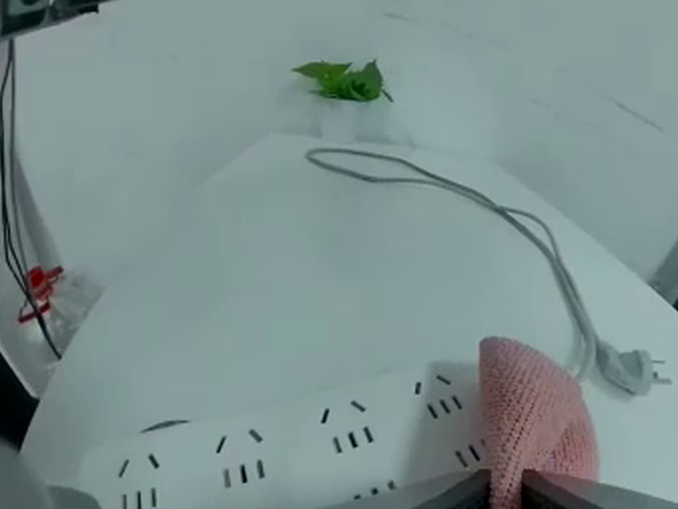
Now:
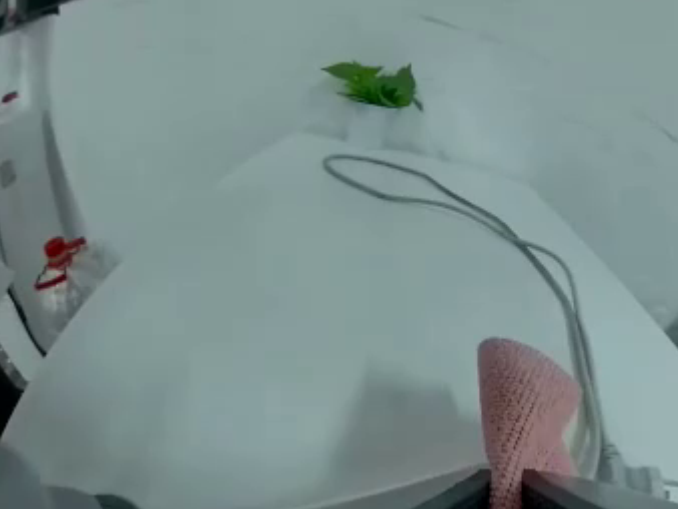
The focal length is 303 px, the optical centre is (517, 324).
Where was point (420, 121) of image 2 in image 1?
[389, 113]
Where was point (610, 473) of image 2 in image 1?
[609, 358]
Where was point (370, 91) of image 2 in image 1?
[341, 86]
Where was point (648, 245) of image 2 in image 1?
[614, 212]
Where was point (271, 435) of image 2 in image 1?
[329, 352]
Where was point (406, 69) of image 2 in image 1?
[372, 64]
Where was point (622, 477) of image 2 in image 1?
[619, 359]
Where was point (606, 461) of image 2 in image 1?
[604, 351]
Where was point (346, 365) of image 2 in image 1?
[380, 300]
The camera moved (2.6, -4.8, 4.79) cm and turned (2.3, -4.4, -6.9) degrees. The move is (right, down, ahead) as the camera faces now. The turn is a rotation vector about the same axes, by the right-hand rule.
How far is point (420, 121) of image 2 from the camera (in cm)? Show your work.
Same point in image 1: (389, 113)
Lens distortion: too large to triangulate
Depth ≈ 62.5 cm
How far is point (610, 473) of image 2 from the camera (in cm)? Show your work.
Same point in image 1: (609, 358)
Lens distortion: too large to triangulate
Depth ≈ 17.3 cm
